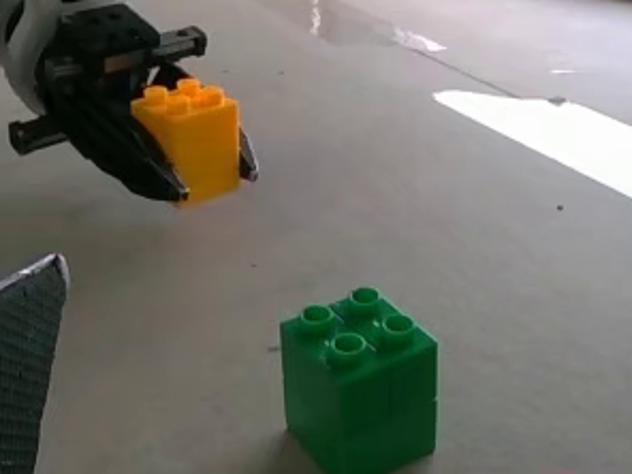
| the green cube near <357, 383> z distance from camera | 21.6 centimeters. |
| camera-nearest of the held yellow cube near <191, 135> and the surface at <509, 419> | The surface at <509, 419>. |
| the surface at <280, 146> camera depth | 41.6 centimeters. |
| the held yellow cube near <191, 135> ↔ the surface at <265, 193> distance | 4.4 centimeters. |
